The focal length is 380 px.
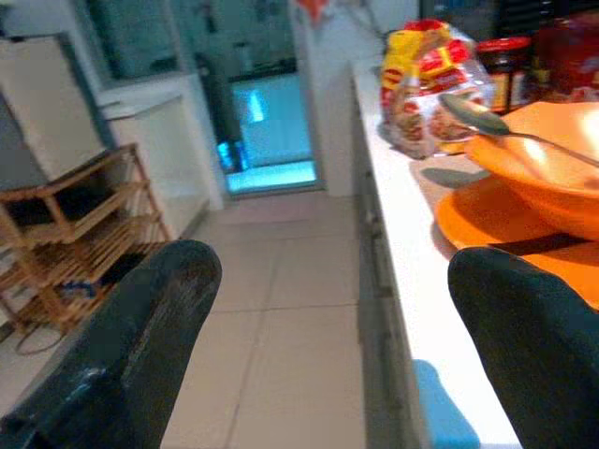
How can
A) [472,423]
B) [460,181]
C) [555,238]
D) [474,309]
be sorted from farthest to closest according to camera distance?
[460,181], [555,238], [472,423], [474,309]

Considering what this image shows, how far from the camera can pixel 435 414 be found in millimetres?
160

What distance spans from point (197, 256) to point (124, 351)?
0.03 m

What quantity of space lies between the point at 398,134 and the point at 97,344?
439 mm

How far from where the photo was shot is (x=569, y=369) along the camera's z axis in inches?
2.45

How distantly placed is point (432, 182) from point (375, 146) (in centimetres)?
14.4

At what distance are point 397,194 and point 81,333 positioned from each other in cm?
32.4

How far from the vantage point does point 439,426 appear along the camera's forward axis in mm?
156

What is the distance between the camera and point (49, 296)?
4.288 feet

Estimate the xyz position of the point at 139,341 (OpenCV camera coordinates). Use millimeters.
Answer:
(-27, 20, 63)

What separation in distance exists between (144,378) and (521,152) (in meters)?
0.31

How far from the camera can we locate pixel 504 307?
79mm

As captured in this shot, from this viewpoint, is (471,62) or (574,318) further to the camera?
(471,62)

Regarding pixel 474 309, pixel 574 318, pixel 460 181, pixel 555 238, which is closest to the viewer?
pixel 574 318

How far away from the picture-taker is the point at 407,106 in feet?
1.40

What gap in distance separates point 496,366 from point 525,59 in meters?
0.49

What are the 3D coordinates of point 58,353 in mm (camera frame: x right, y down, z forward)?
(-40, 21, 62)

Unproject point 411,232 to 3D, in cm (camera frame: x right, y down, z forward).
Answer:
(8.1, 0.6, 28.8)

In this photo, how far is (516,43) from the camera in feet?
1.51

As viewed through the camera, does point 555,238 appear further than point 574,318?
Yes

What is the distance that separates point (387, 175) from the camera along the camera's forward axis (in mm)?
403

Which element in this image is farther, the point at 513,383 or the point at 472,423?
the point at 472,423

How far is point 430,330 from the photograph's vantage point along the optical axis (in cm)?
19.9
